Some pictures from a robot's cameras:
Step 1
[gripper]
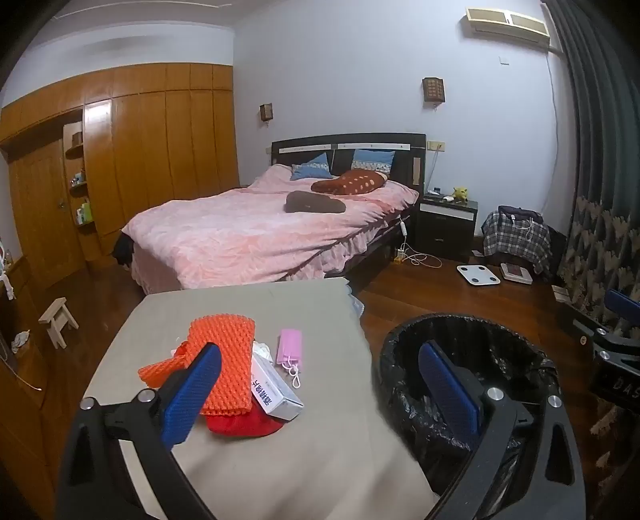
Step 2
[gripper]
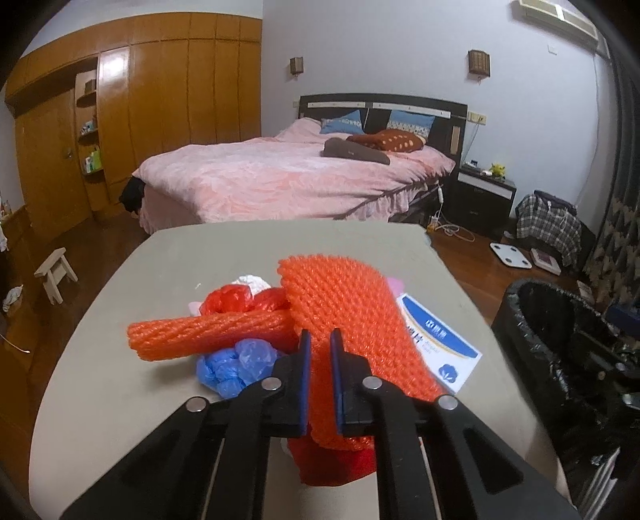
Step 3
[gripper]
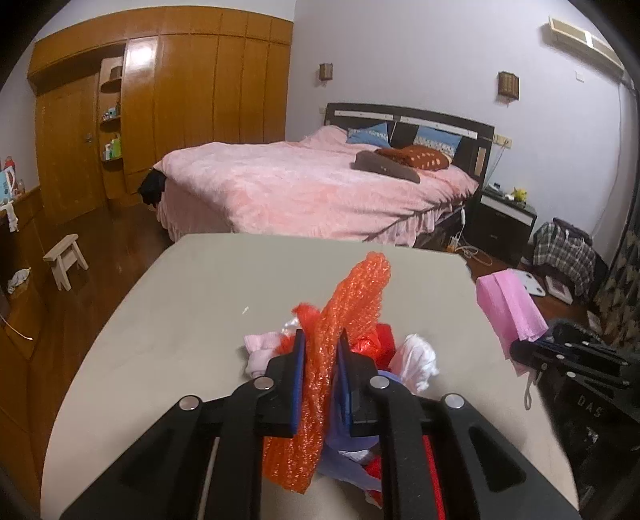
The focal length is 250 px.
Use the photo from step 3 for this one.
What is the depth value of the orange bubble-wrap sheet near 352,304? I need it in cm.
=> 13.0 centimeters
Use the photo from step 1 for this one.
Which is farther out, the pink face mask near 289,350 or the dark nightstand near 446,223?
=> the dark nightstand
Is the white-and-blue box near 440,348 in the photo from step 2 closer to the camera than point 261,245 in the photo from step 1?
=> yes
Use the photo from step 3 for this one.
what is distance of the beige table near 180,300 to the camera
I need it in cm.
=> 29.1 centimeters
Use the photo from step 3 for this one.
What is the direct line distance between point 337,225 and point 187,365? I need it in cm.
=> 53.1 centimeters
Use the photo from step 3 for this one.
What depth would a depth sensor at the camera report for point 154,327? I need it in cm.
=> 24.6 centimeters
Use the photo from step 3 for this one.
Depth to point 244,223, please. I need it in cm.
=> 55.0 centimeters
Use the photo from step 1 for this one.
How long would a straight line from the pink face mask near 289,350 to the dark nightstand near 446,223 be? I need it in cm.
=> 176.5 centimeters
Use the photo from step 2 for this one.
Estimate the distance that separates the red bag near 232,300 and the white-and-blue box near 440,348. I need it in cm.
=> 17.9 centimeters
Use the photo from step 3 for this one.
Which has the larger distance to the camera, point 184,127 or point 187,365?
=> point 184,127
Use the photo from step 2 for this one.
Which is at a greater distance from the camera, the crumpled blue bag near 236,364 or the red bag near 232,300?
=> the red bag
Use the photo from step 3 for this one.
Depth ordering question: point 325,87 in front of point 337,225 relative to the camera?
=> no
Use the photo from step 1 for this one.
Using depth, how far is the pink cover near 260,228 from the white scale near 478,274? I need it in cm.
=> 154.8 centimeters
